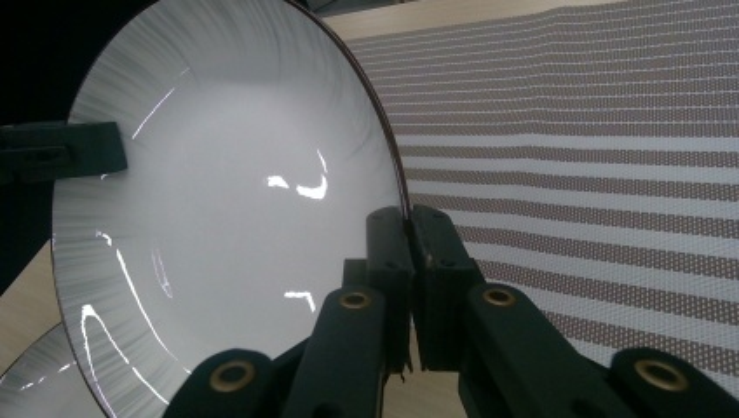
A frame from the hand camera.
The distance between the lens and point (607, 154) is 24 centimeters.
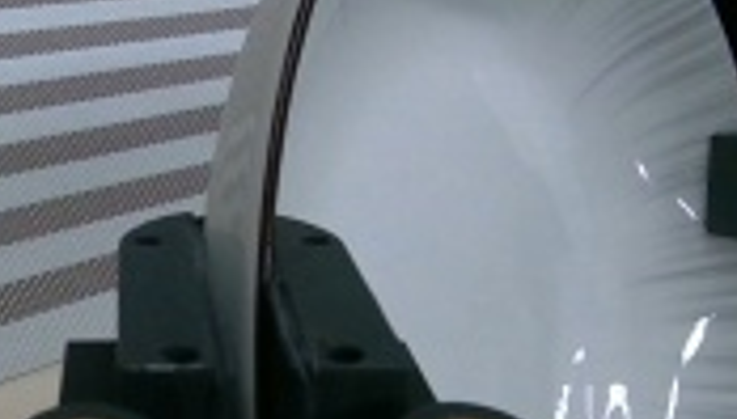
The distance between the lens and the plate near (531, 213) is 20 centimeters.
